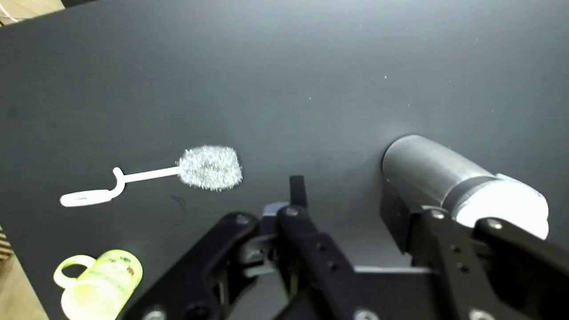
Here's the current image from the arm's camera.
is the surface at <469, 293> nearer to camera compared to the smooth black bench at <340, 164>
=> yes
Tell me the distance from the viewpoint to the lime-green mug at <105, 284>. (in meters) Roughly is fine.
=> approximately 0.51m
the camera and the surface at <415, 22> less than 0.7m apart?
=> yes
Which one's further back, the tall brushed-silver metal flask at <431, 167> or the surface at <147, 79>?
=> the surface at <147, 79>
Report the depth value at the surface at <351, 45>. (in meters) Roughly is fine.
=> approximately 0.50m
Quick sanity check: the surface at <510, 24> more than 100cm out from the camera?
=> no
